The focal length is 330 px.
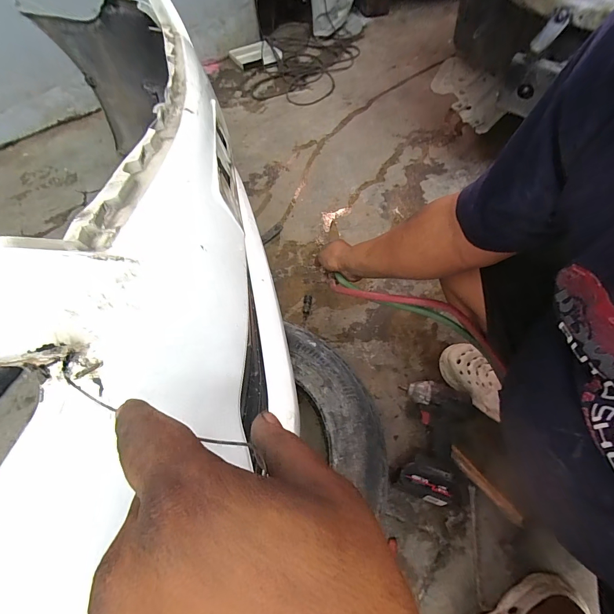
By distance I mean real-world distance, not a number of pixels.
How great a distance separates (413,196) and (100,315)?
1095 mm

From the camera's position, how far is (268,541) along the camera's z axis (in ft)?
0.29

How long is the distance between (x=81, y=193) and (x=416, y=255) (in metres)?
1.22

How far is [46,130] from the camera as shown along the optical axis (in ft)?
4.62

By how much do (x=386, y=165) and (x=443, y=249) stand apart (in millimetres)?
883

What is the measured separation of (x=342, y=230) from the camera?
3.425ft

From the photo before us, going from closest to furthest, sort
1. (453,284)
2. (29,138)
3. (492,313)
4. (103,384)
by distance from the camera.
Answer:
(103,384) < (492,313) < (453,284) < (29,138)

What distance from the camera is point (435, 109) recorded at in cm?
139.6

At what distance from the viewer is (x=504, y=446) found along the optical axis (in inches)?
27.71

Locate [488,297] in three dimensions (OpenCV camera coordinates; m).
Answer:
(0.271, -0.014, 0.494)

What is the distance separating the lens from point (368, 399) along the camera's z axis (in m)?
0.59

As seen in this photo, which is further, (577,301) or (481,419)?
(481,419)

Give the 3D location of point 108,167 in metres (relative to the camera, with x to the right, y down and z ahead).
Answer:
(-0.751, -0.529, 1.250)

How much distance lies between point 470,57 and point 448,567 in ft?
4.86

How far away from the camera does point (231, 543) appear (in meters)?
0.09

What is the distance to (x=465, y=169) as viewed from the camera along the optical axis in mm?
1174

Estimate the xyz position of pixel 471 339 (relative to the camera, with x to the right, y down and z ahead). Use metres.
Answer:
(0.292, 0.057, 0.587)

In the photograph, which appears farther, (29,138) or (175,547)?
(29,138)

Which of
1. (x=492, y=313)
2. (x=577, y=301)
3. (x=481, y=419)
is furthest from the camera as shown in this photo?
(x=481, y=419)

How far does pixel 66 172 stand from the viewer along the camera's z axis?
1243mm

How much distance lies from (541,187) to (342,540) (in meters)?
0.32

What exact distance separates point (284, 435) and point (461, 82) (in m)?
1.31

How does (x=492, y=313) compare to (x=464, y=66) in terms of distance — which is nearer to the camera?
(x=492, y=313)
